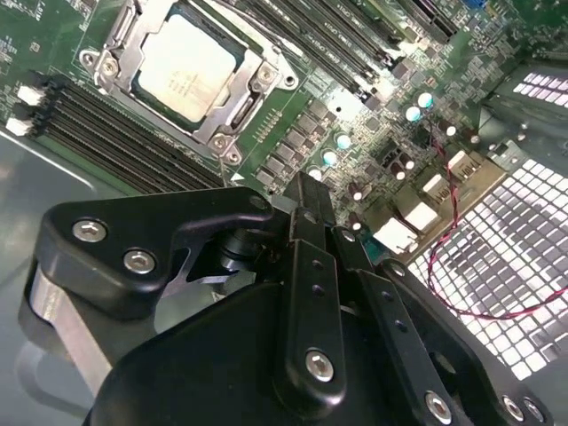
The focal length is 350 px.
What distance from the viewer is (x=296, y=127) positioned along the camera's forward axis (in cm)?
20.9

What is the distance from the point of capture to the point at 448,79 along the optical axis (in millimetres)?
197

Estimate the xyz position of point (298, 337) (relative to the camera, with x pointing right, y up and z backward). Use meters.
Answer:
(0.003, -0.024, -0.066)

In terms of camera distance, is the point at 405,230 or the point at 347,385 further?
the point at 405,230

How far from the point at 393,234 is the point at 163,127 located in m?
0.15

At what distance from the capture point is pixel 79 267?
0.07 meters

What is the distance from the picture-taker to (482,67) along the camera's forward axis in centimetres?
19.4

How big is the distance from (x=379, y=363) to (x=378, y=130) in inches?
6.37

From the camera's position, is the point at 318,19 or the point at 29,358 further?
the point at 318,19

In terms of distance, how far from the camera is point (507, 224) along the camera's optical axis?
0.553 feet

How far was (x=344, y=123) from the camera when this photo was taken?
20.9 cm

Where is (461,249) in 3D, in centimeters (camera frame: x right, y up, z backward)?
(9.4, -2.0, -18.4)

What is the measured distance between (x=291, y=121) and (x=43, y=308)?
0.16 metres

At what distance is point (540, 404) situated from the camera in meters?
0.08

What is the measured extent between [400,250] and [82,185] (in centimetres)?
20.0

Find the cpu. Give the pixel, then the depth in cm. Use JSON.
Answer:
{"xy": [188, 65], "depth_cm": 18.5}

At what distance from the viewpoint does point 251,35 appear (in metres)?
0.18

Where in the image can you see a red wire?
[455, 214]

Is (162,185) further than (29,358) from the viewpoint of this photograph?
Yes
